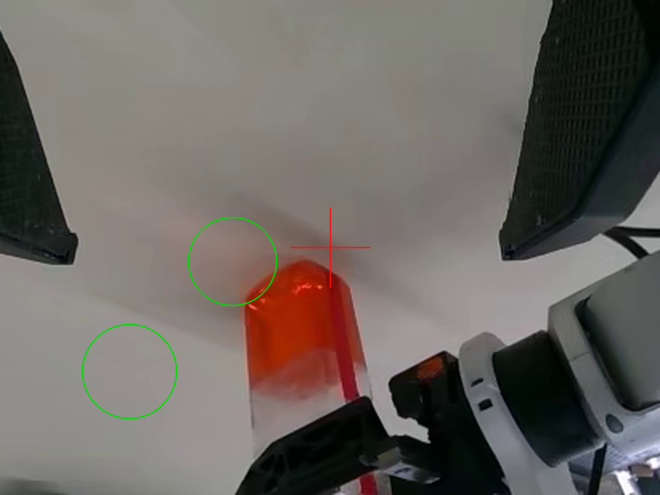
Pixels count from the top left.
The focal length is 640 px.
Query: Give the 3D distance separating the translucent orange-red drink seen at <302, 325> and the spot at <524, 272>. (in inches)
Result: 5.6 inches
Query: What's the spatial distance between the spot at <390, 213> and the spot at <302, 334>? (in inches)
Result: 2.9 inches
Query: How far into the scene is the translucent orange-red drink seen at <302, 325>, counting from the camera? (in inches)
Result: 12.2 inches
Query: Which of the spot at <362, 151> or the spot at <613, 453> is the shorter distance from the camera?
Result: the spot at <613, 453>
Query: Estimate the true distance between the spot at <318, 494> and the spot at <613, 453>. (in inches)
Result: 4.3 inches
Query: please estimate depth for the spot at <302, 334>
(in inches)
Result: 12.0 inches
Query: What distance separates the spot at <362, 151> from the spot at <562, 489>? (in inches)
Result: 6.3 inches
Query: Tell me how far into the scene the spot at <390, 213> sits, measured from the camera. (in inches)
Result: 12.5 inches
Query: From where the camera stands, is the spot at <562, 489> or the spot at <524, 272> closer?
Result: the spot at <562, 489>
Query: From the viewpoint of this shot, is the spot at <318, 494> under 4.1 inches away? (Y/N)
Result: N
